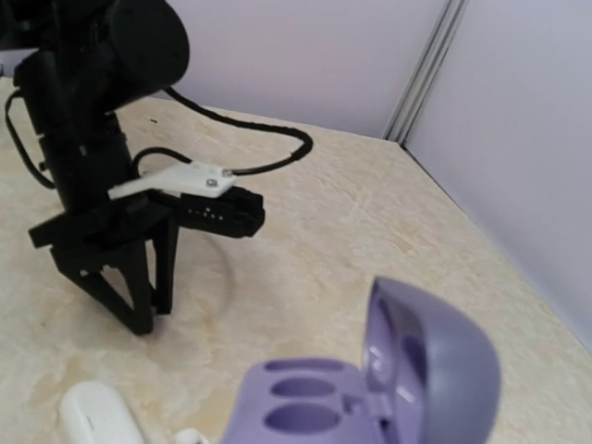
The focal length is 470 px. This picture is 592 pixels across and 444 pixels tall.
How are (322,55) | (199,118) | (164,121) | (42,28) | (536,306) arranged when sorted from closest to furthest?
(42,28)
(536,306)
(164,121)
(199,118)
(322,55)

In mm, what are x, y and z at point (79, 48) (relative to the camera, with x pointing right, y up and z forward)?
(-118, 97, 241)

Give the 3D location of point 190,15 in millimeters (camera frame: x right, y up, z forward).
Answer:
(-159, 324, 696)

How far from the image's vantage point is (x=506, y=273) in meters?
0.62

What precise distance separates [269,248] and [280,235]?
30mm

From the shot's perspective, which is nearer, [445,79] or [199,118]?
[199,118]

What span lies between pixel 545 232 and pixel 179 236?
52.0 centimetres

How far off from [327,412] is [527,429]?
403 mm

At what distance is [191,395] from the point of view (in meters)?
0.31

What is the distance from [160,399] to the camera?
30.2cm

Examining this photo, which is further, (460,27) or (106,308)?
(460,27)

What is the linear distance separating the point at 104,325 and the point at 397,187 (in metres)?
0.52

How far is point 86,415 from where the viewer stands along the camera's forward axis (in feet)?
0.82

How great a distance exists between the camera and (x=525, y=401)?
417mm

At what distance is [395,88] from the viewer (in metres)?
0.91

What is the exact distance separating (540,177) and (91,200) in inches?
24.71

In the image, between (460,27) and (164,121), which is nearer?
(164,121)

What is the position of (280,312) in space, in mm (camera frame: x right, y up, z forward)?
(-9, -79, 412)

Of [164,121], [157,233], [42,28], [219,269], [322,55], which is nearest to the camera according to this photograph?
[42,28]

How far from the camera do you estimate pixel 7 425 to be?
0.24 m

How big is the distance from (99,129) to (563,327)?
0.58 meters

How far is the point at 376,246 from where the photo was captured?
0.56 meters

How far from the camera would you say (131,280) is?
0.988 ft
